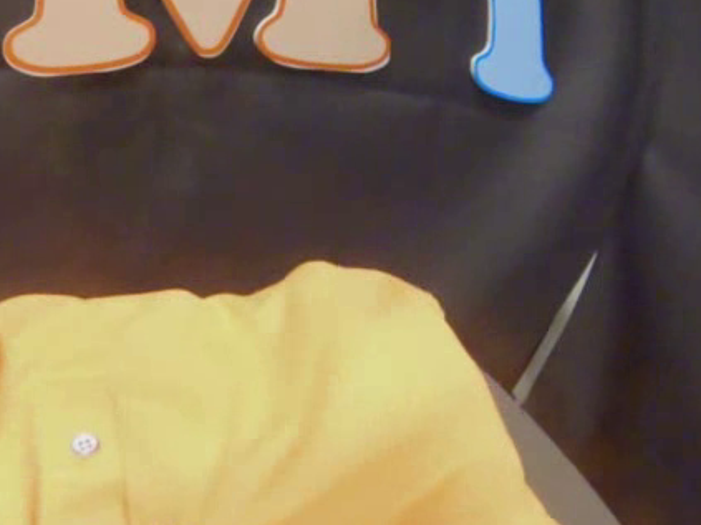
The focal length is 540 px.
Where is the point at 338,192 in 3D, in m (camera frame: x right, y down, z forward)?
(-0.008, -0.077, 0.540)

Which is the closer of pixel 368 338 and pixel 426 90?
pixel 368 338

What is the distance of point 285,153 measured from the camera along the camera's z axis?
49.1 cm

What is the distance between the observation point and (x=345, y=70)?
0.472 meters

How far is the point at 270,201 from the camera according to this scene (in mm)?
511

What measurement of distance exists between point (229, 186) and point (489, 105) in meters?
0.316

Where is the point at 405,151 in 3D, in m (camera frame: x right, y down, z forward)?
(0.064, -0.127, 0.553)

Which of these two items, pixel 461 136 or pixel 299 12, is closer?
pixel 299 12

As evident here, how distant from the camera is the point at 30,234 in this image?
1.358 feet

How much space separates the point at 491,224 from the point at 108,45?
1.559ft

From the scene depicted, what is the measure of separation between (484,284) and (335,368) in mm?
558

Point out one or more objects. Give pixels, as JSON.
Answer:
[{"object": "yellow polo shirt", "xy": [322, 452]}]

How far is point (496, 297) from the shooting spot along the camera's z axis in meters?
0.738

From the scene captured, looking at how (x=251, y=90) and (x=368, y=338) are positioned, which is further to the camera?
(x=251, y=90)

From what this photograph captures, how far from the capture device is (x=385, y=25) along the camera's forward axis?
468 millimetres

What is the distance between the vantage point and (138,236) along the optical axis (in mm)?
466

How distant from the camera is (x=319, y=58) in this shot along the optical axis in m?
0.454

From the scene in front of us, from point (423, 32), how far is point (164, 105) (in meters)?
0.269
